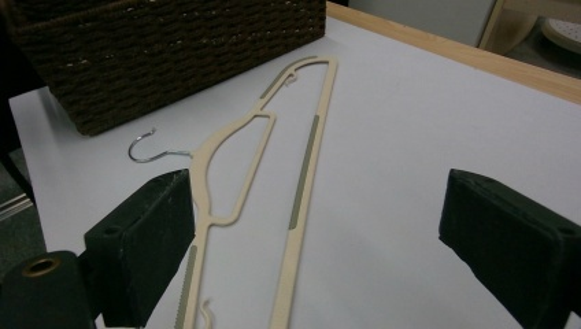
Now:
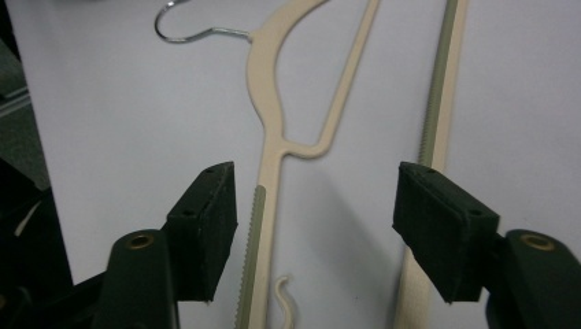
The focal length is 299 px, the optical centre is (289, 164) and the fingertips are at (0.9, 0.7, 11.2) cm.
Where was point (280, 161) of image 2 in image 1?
[207, 229]
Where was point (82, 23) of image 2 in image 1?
[77, 154]
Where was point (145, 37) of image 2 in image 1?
[121, 160]
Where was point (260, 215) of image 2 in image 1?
[192, 263]
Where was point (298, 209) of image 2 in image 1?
[217, 257]
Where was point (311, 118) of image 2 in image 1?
[228, 201]
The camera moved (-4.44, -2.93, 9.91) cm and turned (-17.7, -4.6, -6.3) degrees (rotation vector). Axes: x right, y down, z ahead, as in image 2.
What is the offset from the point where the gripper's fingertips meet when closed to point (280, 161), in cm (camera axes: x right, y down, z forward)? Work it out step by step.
Match in image 1: (207, 229)
Lens distortion: small
Without the rotation = (207, 229) rotated by (17.7, 4.6, 6.3) degrees = (232, 128)
Shift in x = 232 - 280 = -48 px
Pixels from centre = 232 - 289 = -57 px
Depth = (focal length * move right - pixels from centre * move ahead) / shift = (299 * (-4.44) - (-57) * 9.91) / (-48) = (-1327.56 - (-564.87)) / (-48) = -762.69 / (-48) = 15.9 cm
Right of the camera = (x - centre x) * depth / focal length = (280 - 289) * 15.9 / 299 = -0.5 cm
Down from the camera = (y - centre y) * depth / focal length = (161 - 164) * 15.9 / 299 = -0.2 cm
From the fingertips = (right, down, depth) - fingertips = (-0.5, -0.2, 15.9) - (0.9, 0.7, 11.2) = (-1.4, -0.9, 4.7) cm
Between the fingers? no
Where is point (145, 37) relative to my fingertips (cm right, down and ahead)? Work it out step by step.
Match in image 1: (121, 160)
Lens distortion: small, but there's too little parallax to triangulate reliably
Depth ~ 21.4 cm
Right of the camera = (x - centre x) * depth / focal length = (145 - 289) * 21.4 / 299 = -10.3 cm
Down from the camera = (y - centre y) * depth / focal length = (37 - 164) * 21.4 / 299 = -9.1 cm
From the fingertips = (right, down, depth) - fingertips = (-10.3, -9.1, 21.4) - (0.9, 0.7, 11.2) = (-11.2, -9.8, 10.2) cm
Between the fingers? no
